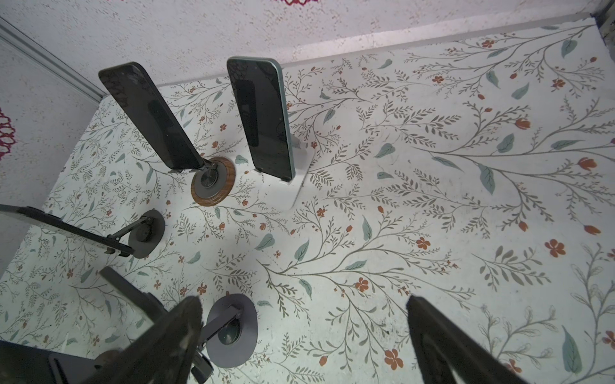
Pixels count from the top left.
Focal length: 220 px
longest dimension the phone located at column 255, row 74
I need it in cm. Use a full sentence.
Along its longest axis, the phone located at column 255, row 74 measures 14.2 centimeters.
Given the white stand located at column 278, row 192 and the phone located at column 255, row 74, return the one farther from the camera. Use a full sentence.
Out of the white stand located at column 278, row 192 and the phone located at column 255, row 74, the one further from the camera is the white stand.
